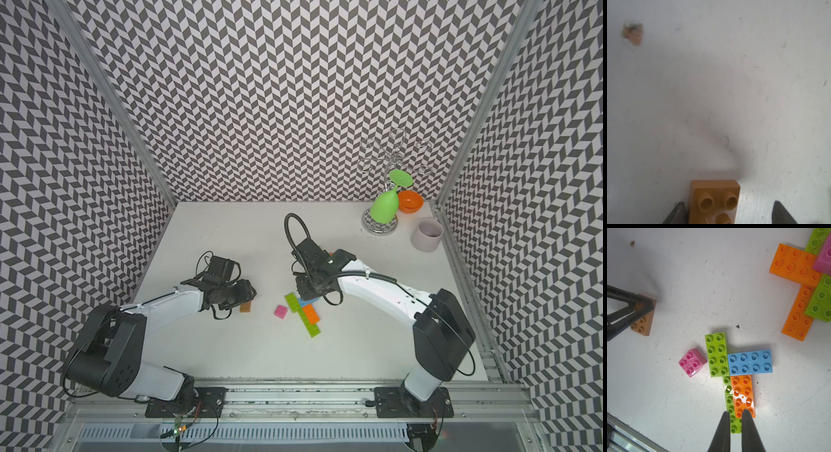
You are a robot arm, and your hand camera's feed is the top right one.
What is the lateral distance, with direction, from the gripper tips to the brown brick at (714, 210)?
left 0.3 centimeters
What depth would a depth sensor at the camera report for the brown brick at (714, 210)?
9.1 centimeters
